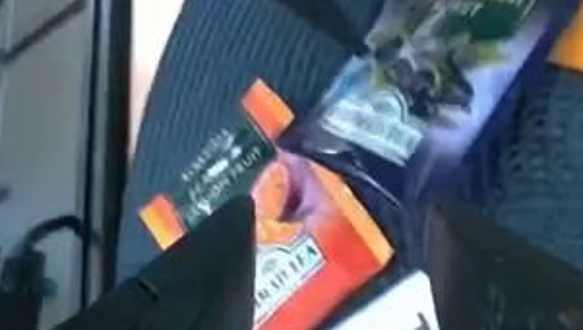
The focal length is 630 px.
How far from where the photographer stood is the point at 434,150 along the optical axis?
0.156 m

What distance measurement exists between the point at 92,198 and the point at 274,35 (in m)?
0.106

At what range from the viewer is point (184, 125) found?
0.232m

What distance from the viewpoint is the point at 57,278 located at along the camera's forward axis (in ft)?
0.783

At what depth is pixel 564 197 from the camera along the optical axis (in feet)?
0.464

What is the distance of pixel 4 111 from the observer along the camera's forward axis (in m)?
2.091

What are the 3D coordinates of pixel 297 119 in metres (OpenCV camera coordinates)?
(0.002, -0.014, 0.193)

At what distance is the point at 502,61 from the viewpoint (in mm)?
151

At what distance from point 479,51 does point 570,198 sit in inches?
1.66

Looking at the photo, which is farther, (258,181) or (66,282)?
(66,282)

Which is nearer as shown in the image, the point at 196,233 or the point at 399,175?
the point at 196,233

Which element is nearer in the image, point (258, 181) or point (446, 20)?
point (446, 20)

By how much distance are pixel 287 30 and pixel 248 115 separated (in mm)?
32

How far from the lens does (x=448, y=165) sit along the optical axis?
0.154 meters

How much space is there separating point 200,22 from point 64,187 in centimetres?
9.6

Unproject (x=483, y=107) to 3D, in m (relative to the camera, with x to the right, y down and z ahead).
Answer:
(0.046, -0.014, 0.151)

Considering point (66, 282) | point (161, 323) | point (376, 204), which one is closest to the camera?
point (161, 323)

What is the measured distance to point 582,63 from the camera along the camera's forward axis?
14.7 cm

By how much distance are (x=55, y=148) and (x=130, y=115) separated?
4.8cm

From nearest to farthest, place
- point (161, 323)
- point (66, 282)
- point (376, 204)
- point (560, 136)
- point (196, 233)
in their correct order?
point (161, 323), point (196, 233), point (560, 136), point (376, 204), point (66, 282)

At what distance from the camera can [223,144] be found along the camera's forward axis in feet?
0.698

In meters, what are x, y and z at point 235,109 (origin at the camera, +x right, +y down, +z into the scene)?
(-0.019, -0.019, 0.215)

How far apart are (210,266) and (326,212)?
10.0 centimetres
